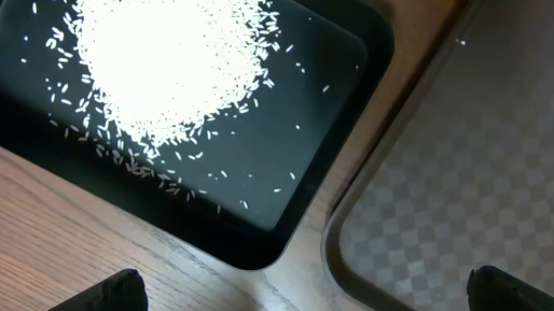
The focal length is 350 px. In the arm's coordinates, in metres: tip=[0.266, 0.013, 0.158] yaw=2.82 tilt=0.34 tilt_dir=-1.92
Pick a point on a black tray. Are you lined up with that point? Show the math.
Black tray: at (334, 27)
Going straight down, the gripper lands at: (301, 183)
Gap right in the picture ≈ 0.023 m
Gap up in the picture ≈ 0.112 m
Picture right, in the arm's axes = (cos(yaw), sin(yaw)) = (cos(2.82), sin(2.82)) = (-0.949, 0.316)
Picture up, in the arm's axes = (-sin(yaw), cos(yaw)) = (-0.316, -0.949)
Move = gap right × picture right + gap up × picture up = 0.023 × (-0.949, 0.316) + 0.112 × (-0.316, -0.949) = (-0.057, -0.099) m
Goal = tip + move = (0.266, 0.013) + (-0.057, -0.099) = (0.209, -0.086) m
Length of the move = √((-0.057)² + (-0.099)²) = 0.114 m
Lined up (within 0.02 m)? 0.114 ≥ 0.02, so no
